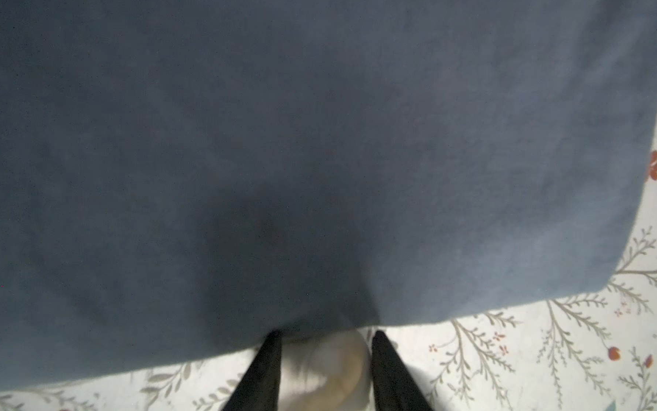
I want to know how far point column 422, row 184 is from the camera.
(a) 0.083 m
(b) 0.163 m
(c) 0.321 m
a

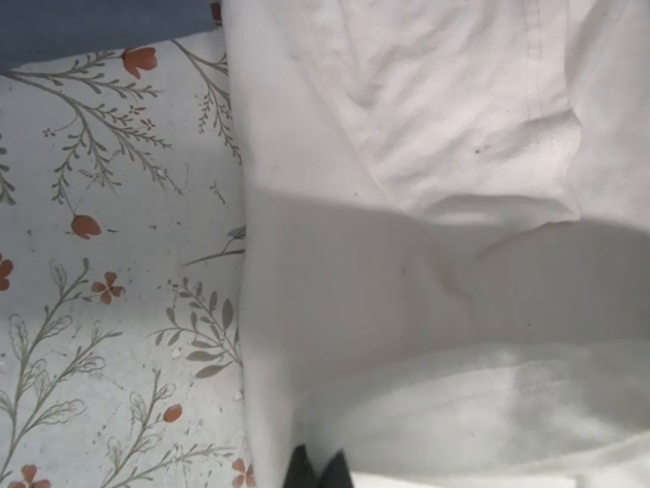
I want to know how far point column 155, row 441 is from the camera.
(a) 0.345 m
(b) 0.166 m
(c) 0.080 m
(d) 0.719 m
b

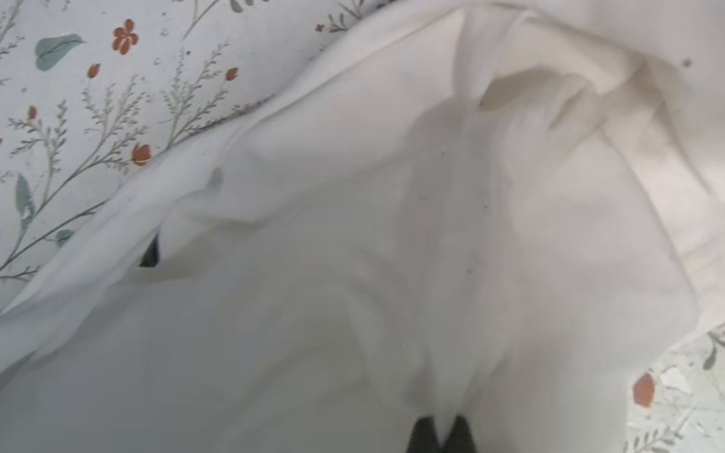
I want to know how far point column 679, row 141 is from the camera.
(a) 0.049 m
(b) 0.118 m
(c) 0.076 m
b

